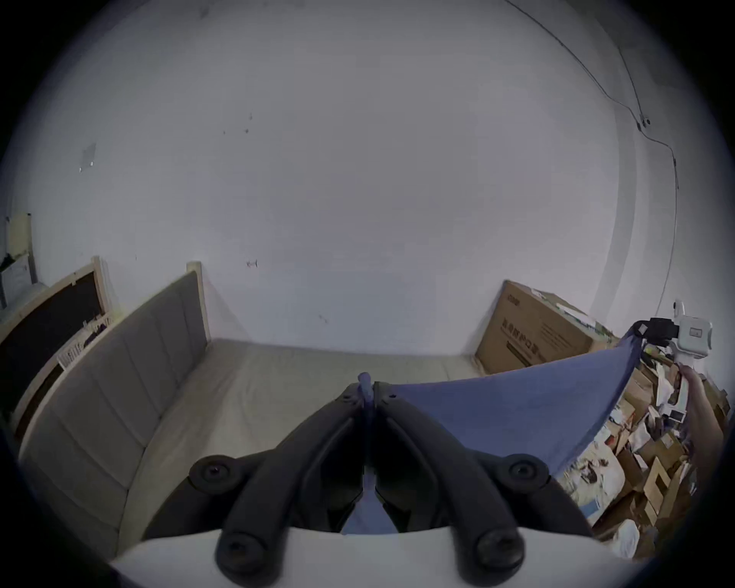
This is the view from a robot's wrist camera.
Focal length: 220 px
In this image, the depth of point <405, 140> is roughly 71.7 cm.
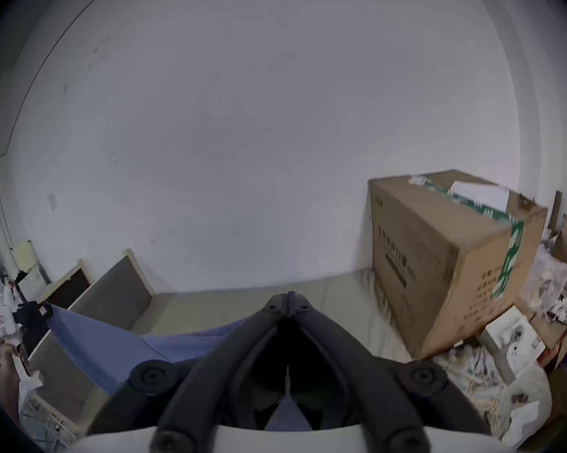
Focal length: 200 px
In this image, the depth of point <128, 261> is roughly 105.1 cm.
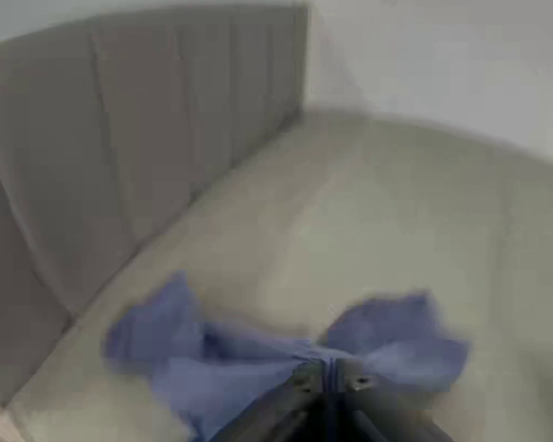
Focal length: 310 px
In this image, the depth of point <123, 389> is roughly 29.8 cm.
